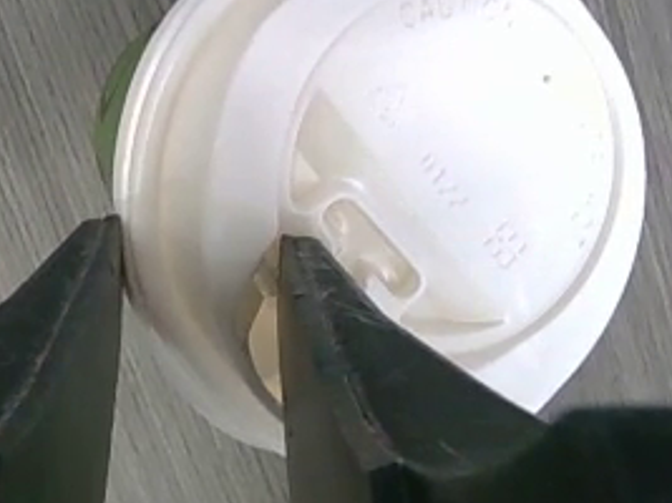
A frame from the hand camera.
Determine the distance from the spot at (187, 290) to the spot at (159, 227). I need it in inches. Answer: 0.4
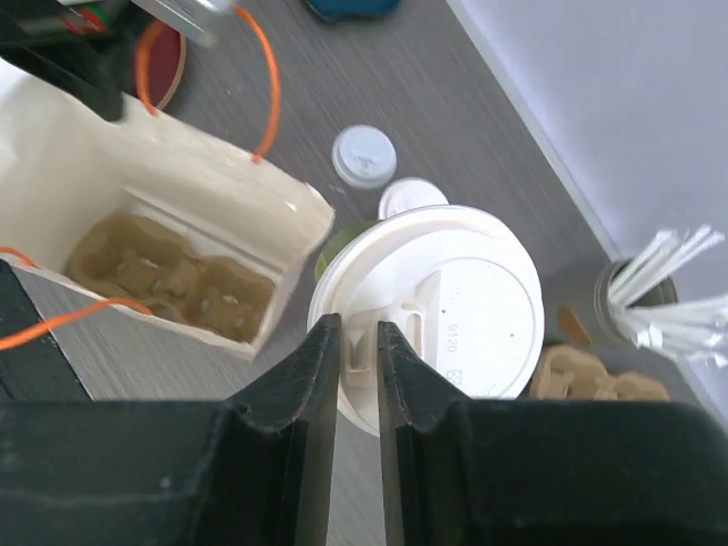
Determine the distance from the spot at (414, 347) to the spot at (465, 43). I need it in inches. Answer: 27.1
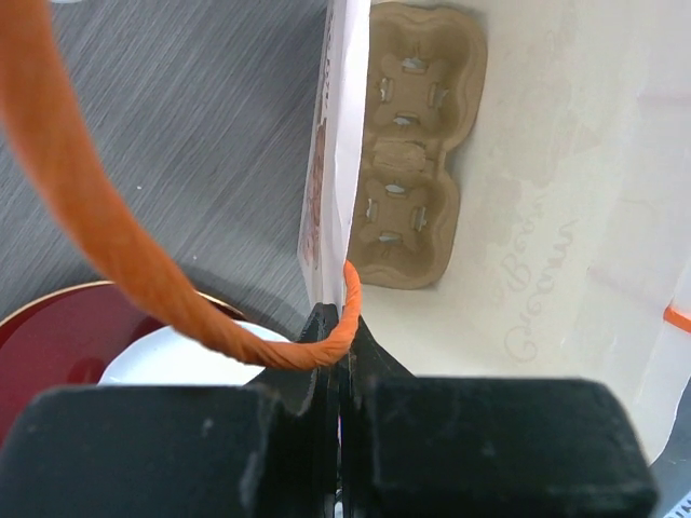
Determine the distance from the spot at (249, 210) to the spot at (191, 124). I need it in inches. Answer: 3.3
